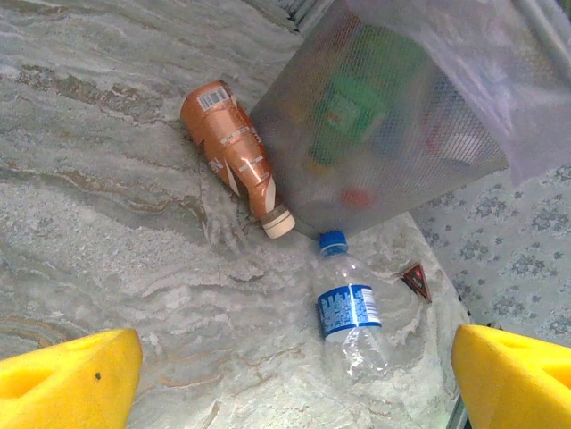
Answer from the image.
[request] Reading the scene left to right like a line of text, which comes first, the orange-brown bottle at (234, 152) or the blue-capped bottle at (350, 313)?
[reply] the orange-brown bottle
[request] If the blue-capped bottle at (350, 313) and the orange-brown bottle at (234, 152) swapped places, would the blue-capped bottle at (350, 313) end up farther left in the picture?
[reply] yes
[request] In top-left-origin pixel coordinates, is the y of the blue-capped bottle at (350, 313) minus the y of the orange-brown bottle at (234, 152) positive or negative?
[reply] positive
